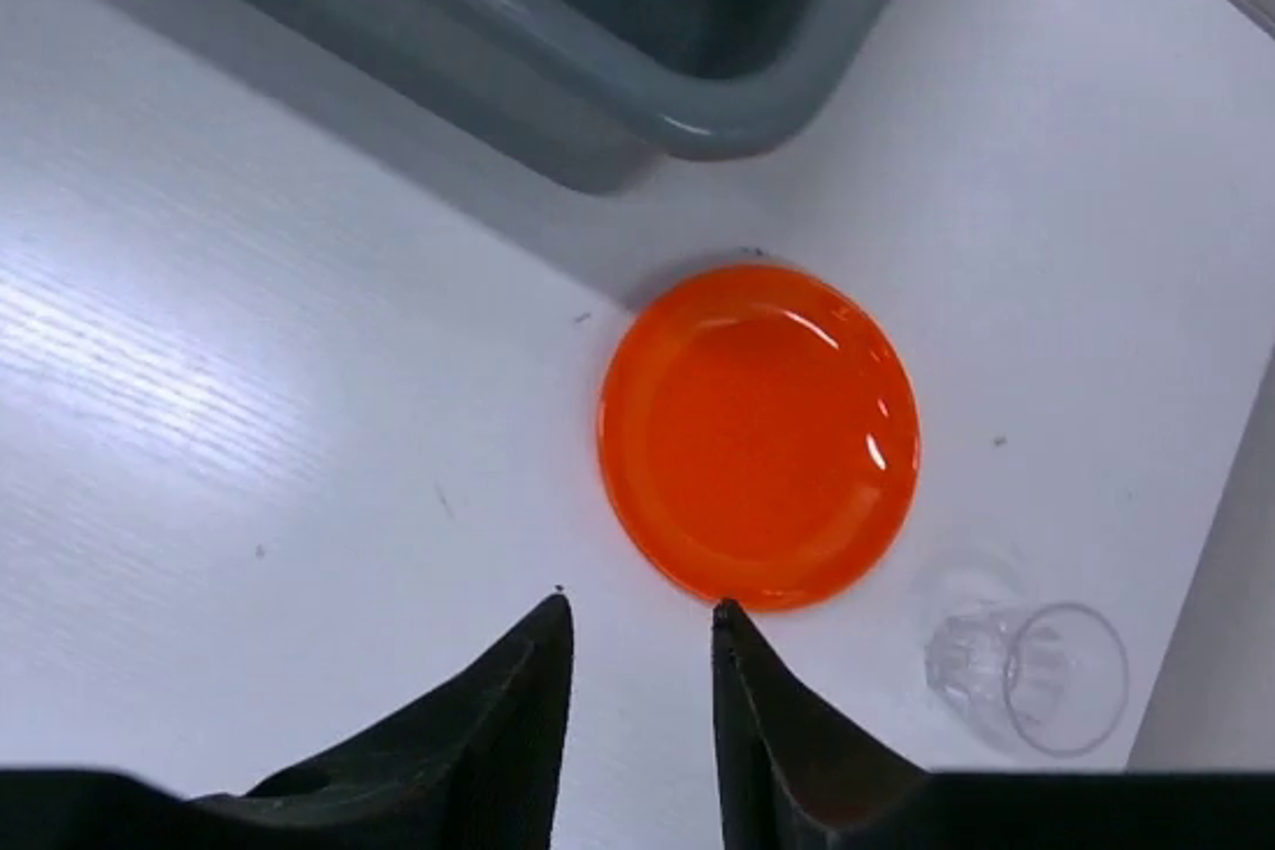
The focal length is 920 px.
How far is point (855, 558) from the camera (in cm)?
41.2
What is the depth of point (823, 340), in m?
0.41
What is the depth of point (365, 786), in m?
0.07
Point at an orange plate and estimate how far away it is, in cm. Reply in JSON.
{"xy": [755, 412], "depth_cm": 40.7}
